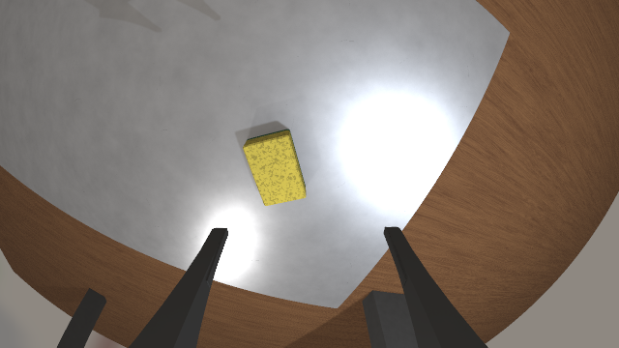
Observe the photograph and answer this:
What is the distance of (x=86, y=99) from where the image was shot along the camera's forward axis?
0.319 meters

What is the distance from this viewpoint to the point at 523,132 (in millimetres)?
1081

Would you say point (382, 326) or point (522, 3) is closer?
point (522, 3)

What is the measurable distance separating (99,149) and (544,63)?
1969 mm

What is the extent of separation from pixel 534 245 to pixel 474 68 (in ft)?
8.002

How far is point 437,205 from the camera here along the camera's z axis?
1287 mm

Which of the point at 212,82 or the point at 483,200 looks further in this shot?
the point at 483,200

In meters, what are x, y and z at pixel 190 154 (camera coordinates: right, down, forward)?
(-0.203, -0.034, 0.385)

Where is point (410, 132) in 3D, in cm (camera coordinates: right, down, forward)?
(16.7, -6.8, 38.0)

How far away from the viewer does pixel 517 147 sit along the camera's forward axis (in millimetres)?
1125

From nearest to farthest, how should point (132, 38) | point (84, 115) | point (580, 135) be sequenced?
point (132, 38) < point (84, 115) < point (580, 135)

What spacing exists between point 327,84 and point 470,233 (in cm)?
162.6

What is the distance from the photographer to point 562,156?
116.3cm

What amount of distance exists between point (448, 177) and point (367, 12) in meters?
1.161

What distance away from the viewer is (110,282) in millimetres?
1639

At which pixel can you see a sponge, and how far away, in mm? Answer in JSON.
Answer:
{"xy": [275, 167], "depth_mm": 366}

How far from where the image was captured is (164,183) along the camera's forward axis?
16.12 inches

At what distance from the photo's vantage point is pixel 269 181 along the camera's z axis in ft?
1.236
